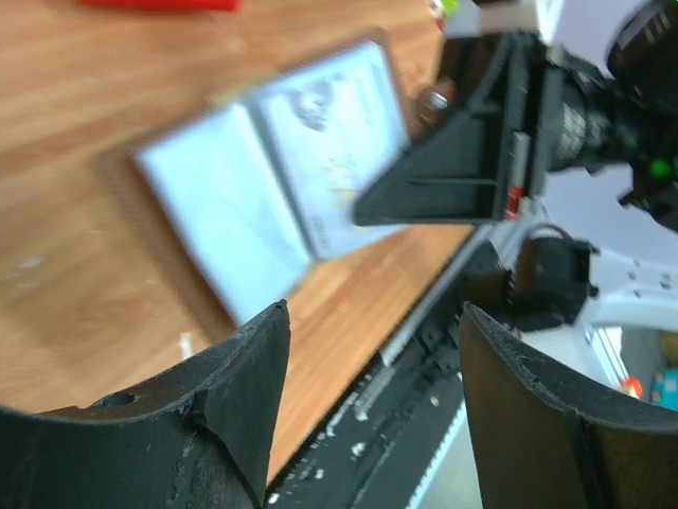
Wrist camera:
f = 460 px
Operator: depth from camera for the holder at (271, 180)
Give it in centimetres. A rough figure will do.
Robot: 23cm
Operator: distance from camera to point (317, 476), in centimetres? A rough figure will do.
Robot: 36cm
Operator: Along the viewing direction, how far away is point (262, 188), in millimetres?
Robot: 222mm
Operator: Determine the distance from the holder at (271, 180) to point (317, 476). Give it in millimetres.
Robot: 253mm
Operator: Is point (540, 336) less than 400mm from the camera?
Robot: no
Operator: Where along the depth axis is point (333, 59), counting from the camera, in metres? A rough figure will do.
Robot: 0.22m
